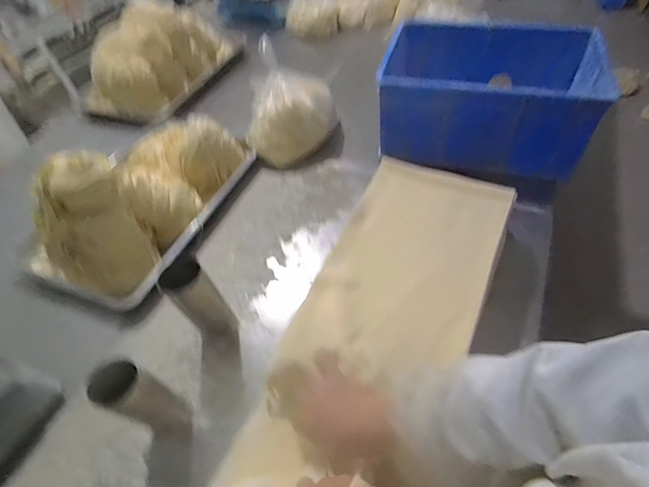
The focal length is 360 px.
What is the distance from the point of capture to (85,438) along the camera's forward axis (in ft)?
2.149

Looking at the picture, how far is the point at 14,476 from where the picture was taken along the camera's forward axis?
24.93 inches

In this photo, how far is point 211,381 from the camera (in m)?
0.697

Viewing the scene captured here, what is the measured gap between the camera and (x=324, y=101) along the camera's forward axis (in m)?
1.054

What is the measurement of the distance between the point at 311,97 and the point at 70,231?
65.8 centimetres

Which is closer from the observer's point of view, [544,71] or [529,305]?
[529,305]

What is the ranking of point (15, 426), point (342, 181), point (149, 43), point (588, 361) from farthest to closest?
point (149, 43)
point (342, 181)
point (15, 426)
point (588, 361)

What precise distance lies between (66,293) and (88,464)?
37.0cm

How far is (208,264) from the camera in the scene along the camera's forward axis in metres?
0.844

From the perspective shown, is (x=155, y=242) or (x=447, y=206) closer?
(x=447, y=206)

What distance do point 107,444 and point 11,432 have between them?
0.526 feet

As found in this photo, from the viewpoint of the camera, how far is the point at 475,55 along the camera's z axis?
1.059m

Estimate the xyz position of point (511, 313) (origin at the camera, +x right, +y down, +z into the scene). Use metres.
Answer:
(0.372, 0.139, 0.690)

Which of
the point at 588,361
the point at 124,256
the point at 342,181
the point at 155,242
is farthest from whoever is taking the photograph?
the point at 342,181

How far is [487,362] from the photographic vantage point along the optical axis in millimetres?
382

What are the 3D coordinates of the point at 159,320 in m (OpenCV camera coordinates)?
(-0.354, 0.169, 0.801)

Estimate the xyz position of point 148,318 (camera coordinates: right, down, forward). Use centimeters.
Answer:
(-37.5, 16.3, 80.0)

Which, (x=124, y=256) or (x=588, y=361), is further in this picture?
(x=124, y=256)

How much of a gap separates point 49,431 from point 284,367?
1.522 ft

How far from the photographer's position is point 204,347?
74.0 centimetres

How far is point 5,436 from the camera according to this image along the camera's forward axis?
641 millimetres

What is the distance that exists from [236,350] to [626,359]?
64.3 centimetres

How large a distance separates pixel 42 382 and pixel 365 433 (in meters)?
0.622
